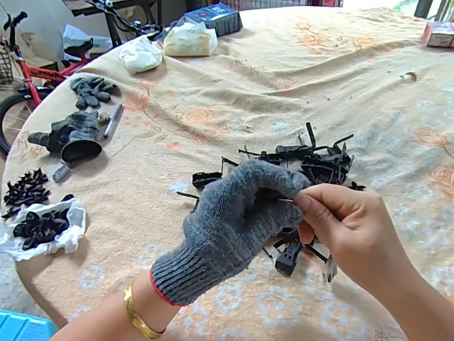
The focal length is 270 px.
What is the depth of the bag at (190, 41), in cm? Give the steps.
Edges: (163, 41), (217, 40)
Actual span ≈ 15.5 cm
Span in the image = √((217 − 163)² + (41 − 40)²) = 54 px
Depth = focal length × actual span / span in the image = 270 × 15.5 / 54 = 77.5 cm
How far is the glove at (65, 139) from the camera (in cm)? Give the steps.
Edges: (28, 141), (98, 120)
Actual span ≈ 13.6 cm
Span in the image = √((98 − 28)² + (141 − 120)²) = 73 px
Depth = focal length × actual span / span in the image = 270 × 13.6 / 73 = 50.3 cm
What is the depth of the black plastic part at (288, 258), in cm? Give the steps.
Edges: (298, 240), (282, 273)
Actual span ≈ 4.3 cm
Span in the image = √((298 − 282)² + (273 − 240)²) = 37 px
Depth = focal length × actual span / span in the image = 270 × 4.3 / 37 = 31.4 cm
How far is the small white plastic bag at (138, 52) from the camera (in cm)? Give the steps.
Edges: (124, 67), (160, 49)
Actual span ≈ 11.0 cm
Span in the image = √((160 − 124)² + (67 − 49)²) = 40 px
Depth = focal length × actual span / span in the image = 270 × 11.0 / 40 = 74.2 cm
